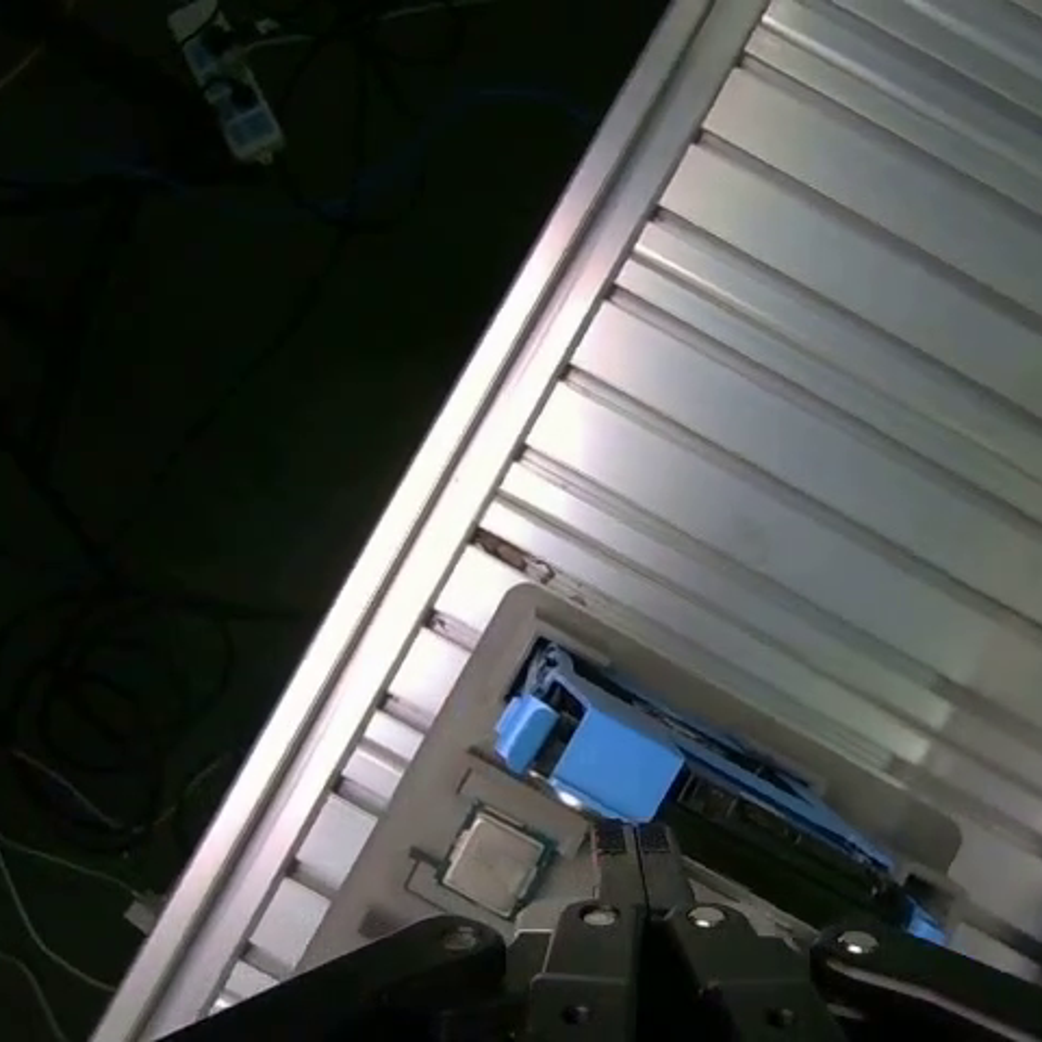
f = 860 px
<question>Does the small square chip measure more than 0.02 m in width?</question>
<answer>yes</answer>
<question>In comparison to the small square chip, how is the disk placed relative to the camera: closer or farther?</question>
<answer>closer</answer>
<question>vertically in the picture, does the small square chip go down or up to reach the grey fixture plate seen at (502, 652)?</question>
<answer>up</answer>
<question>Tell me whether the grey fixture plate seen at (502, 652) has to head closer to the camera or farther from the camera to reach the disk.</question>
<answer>closer</answer>
